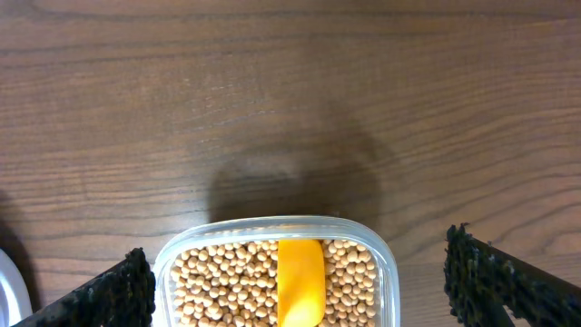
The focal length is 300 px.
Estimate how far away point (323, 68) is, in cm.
23.5
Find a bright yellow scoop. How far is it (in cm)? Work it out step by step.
Pixel: (301, 263)
Edges: (278, 283), (324, 283)
Span in the image = 324 - 278 = 46 px
Real span ≈ 3.0 cm
Depth = focal length · real span / span in the image = 300 · 3.0 / 46 = 19.6 cm
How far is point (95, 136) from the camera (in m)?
0.247
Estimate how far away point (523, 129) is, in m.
0.240
